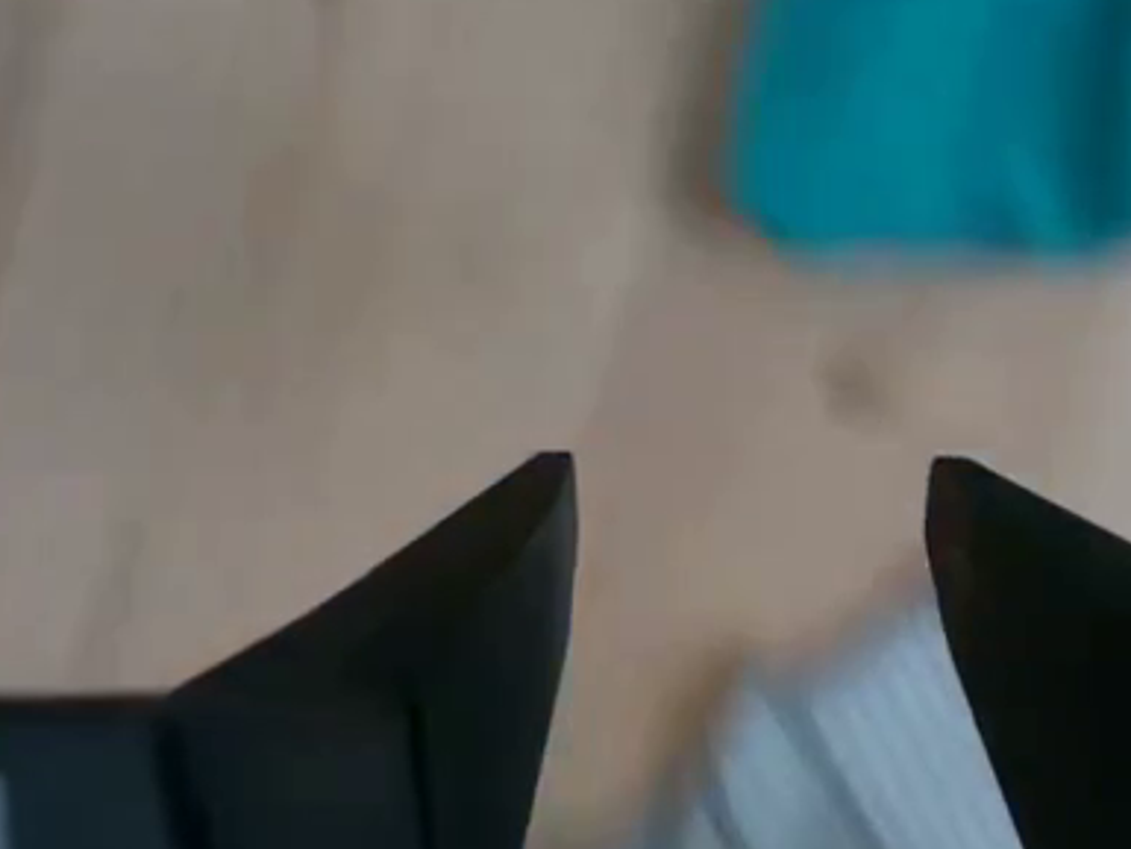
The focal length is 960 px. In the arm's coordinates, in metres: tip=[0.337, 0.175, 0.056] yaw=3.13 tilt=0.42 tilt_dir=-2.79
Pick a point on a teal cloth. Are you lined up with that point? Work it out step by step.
Teal cloth: at (950, 74)
Where the gripper would land: (574, 362)
Gap right in the image ≈ 0.064 m
Gap up in the image ≈ 0.051 m
Image right, in the arm's axes = (cos(yaw), sin(yaw)) = (cos(3.13), sin(3.13)) = (-1.000, 0.012)
Image up, in the arm's axes = (-sin(yaw), cos(yaw)) = (-0.012, -1.000)
Move = gap right × image right + gap up × image up = 0.064 × (-1.000, 0.012) + 0.051 × (-0.012, -1.000) = (-0.065, -0.050) m
New position = tip + move = (0.337, 0.175) + (-0.065, -0.050) = (0.272, 0.125) m
Distance to move = √((-0.065)² + (-0.050)²) = 0.082 m
Lined up (within 0.02 m)? 0.082 ≥ 0.02, so no
